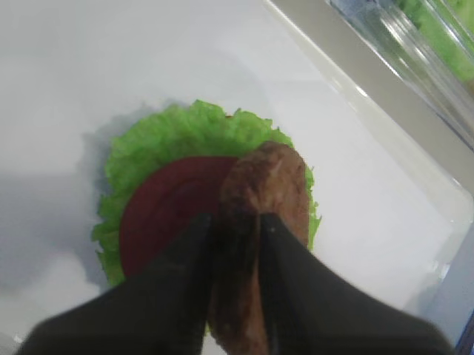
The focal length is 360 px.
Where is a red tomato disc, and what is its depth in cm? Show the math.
Pixel: (181, 191)
Edge pixels: (120, 243), (230, 157)
Apparent size = √((230 - 120)² + (243 - 157)²) = 140 px
True size ≈ 6.5 cm
Depth = focal length · true size / apparent size = 360 · 6.5 / 140 = 16.7 cm
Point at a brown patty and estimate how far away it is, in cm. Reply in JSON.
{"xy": [264, 183], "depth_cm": 12.7}
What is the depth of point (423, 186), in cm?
26.1
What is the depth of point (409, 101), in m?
0.231
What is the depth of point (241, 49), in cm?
21.0
